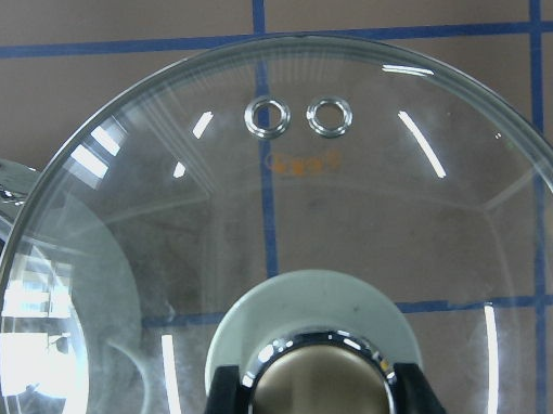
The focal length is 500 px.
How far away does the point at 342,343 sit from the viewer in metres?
0.140

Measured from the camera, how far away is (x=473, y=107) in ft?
0.643

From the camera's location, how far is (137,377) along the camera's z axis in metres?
0.242

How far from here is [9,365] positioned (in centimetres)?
19.9

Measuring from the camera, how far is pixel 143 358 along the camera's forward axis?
24.7 centimetres

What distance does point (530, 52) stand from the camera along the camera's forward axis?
0.423m

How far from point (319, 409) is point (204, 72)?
0.128m

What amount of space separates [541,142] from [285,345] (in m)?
0.127

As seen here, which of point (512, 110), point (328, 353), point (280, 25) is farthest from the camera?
point (280, 25)

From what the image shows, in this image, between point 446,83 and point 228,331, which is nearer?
point 228,331

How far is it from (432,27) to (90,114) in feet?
0.978

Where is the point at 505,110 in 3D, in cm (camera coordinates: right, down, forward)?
(8.8, -3.7, 19.1)

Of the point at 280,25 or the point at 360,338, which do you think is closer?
the point at 360,338

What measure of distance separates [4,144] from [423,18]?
37.0 centimetres

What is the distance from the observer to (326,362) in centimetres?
13.8

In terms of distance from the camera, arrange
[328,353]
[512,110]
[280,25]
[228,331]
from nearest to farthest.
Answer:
[328,353]
[228,331]
[512,110]
[280,25]

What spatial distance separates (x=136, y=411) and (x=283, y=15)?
0.324 meters

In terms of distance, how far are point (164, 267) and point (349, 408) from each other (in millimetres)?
151

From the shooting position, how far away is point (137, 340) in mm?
246

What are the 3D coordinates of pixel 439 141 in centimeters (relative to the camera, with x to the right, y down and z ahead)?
(7.0, -2.8, 21.5)

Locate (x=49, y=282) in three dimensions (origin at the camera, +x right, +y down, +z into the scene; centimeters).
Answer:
(-9.4, 3.1, 20.9)

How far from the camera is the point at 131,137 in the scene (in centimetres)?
20.6

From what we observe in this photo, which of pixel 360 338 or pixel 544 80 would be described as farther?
pixel 544 80
